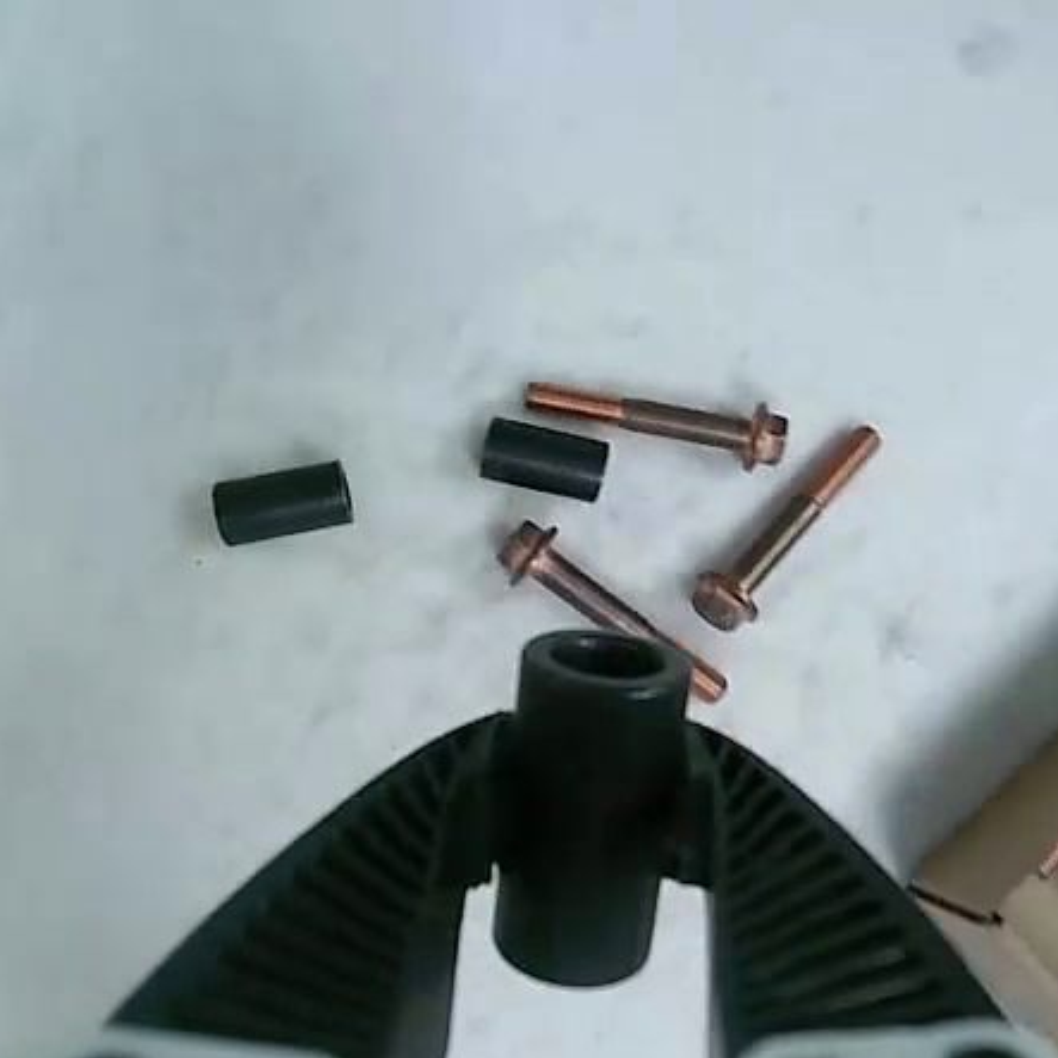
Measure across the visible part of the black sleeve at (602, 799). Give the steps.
True size: about 4.1 cm
Endpoints: (583, 988), (619, 634)
Apparent size = sqrt((619 - 583)^2 + (988 - 634)^2) = 356 px
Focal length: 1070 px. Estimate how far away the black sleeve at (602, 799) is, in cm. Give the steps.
Depth = focal length * true size / apparent size = 1070 * 4.1 / 356 = 12.3 cm
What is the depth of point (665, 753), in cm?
11.8
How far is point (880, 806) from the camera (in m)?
0.30
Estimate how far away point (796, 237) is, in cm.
30.9
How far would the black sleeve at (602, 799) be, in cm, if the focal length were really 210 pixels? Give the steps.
Depth = focal length * true size / apparent size = 210 * 4.1 / 356 = 2.4 cm
